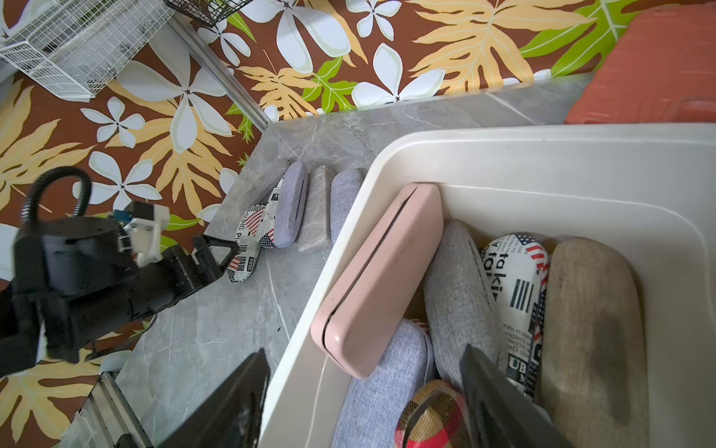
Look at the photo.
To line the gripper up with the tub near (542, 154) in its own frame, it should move 13 cm right and 5 cm up.
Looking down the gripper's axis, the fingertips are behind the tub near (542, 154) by 12 cm.
